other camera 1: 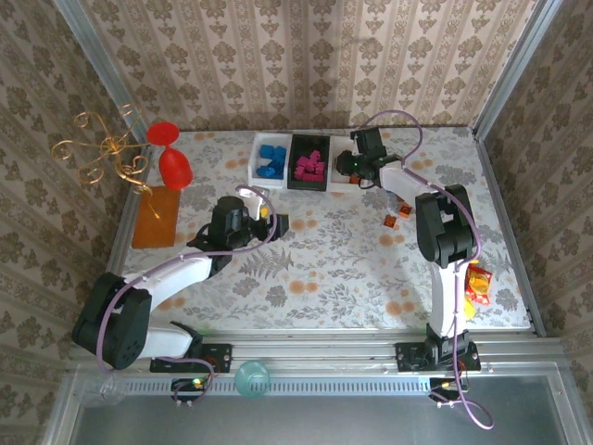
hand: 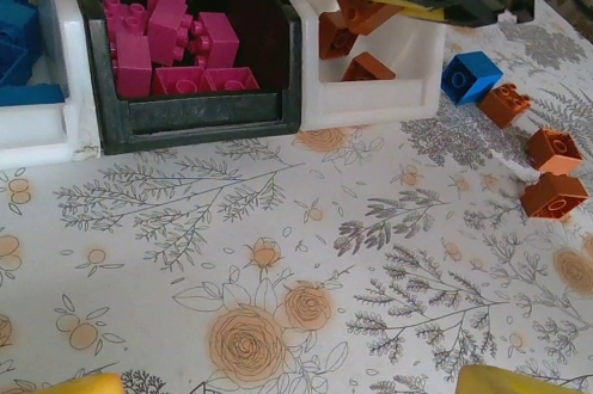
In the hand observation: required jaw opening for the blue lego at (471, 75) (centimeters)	4.8
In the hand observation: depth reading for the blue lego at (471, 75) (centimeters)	40.0
